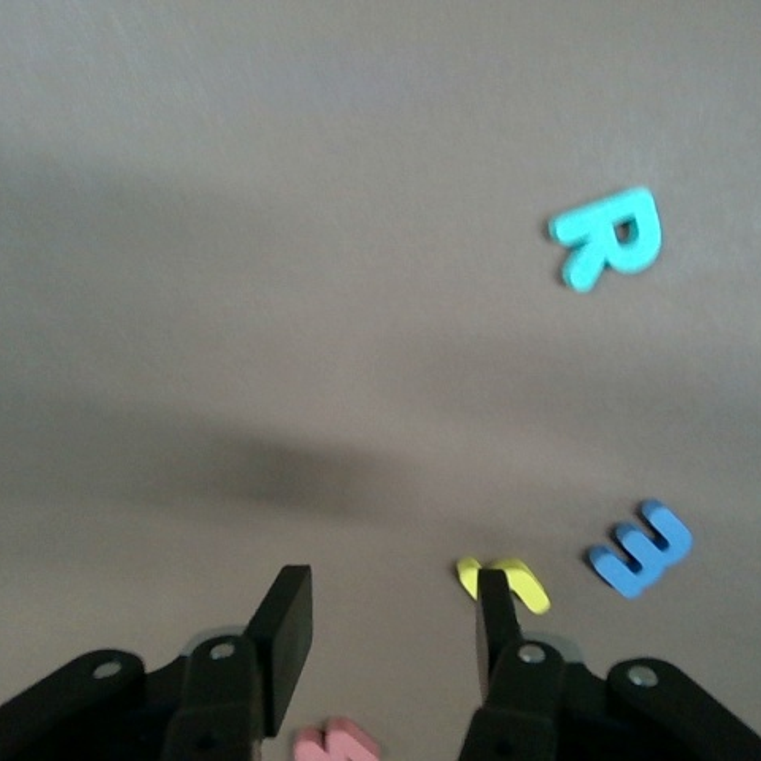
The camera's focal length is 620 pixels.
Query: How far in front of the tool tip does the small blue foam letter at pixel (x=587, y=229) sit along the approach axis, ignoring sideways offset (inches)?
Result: 1.9 inches
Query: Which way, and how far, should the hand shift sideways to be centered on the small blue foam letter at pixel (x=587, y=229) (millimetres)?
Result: Right: 61 millimetres
